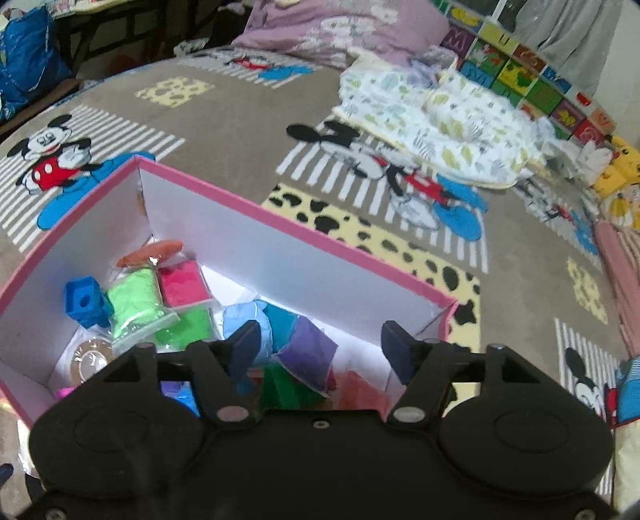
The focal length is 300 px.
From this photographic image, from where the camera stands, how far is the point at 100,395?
4.8 centimetres

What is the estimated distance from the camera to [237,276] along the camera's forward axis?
264 mm

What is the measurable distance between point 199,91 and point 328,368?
0.592m

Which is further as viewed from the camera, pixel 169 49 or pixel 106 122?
pixel 169 49

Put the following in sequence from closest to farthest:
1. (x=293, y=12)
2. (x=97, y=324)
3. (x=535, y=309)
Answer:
(x=97, y=324) < (x=535, y=309) < (x=293, y=12)

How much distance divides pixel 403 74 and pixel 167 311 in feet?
2.823

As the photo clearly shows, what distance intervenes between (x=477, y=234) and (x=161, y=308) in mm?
449

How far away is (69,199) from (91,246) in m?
0.178

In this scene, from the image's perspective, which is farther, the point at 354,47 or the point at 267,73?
the point at 354,47

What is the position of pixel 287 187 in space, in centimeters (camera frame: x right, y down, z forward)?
(-4.6, -9.4, 38.6)

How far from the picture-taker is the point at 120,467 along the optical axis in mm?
33

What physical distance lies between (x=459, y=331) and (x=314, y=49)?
2.907ft

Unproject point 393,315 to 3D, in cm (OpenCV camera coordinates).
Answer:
(5.6, 4.5, 22.7)

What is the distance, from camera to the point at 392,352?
0.115 m

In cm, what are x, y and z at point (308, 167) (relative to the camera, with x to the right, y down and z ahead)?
(-1.9, -13.4, 42.3)

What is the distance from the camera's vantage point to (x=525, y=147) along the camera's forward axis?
20.49 inches

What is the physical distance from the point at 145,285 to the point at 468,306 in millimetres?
352

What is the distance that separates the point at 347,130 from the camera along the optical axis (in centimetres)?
53.3

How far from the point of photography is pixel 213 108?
0.482m

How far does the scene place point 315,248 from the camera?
8.11 inches

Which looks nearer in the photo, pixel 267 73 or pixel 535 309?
pixel 535 309

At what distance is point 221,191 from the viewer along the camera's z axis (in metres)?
0.199

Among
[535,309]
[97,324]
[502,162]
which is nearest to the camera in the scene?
[97,324]
